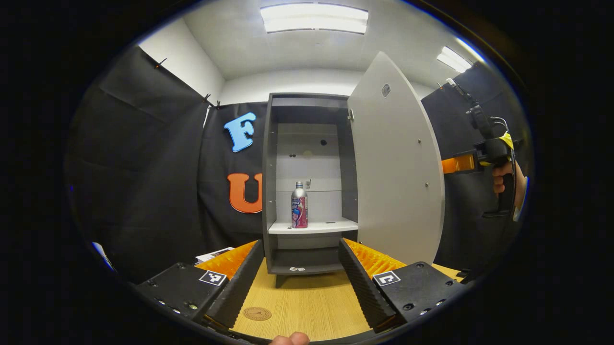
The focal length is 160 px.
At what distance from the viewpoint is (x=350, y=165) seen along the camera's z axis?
2.109 feet

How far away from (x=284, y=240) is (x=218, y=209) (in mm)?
527

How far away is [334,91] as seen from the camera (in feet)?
5.328

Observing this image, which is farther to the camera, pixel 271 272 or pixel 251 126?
pixel 251 126

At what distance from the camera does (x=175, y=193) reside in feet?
2.282

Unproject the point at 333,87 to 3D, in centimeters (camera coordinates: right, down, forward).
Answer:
(34.0, -122.7, 163.1)

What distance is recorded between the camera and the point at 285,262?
552 millimetres

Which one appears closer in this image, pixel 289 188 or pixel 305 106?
pixel 305 106

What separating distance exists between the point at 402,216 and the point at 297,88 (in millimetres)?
1873

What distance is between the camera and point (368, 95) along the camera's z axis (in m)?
0.435

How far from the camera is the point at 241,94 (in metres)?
1.588

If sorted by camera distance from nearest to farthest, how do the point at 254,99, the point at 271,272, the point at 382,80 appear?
the point at 382,80 → the point at 271,272 → the point at 254,99

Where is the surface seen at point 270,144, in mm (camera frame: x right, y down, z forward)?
(-144, -134, 597)

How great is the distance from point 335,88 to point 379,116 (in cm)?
160.8

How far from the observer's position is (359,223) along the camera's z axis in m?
0.514

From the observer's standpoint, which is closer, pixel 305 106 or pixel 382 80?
pixel 382 80

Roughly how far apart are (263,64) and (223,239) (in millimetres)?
2302

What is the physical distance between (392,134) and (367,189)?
0.731 feet

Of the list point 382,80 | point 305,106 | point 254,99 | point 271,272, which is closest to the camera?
point 382,80

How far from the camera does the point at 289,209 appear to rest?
761 mm

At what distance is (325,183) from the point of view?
793 millimetres

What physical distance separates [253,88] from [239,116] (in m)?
0.894

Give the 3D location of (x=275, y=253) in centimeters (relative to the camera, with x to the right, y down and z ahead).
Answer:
(-14.3, 41.8, 61.3)
